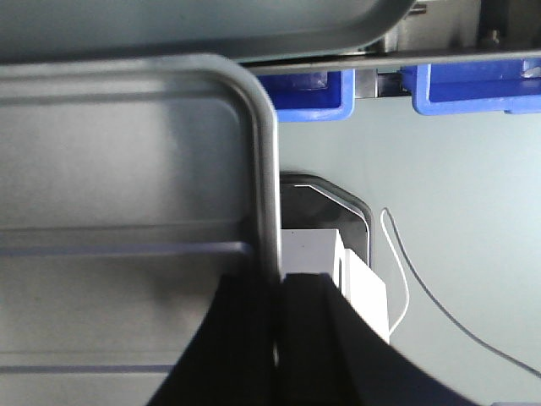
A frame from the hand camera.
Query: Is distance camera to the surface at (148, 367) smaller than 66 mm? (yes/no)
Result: No.
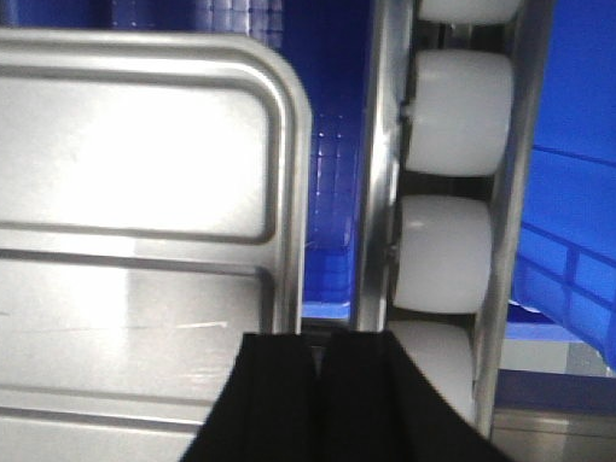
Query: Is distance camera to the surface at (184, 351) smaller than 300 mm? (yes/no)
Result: Yes.
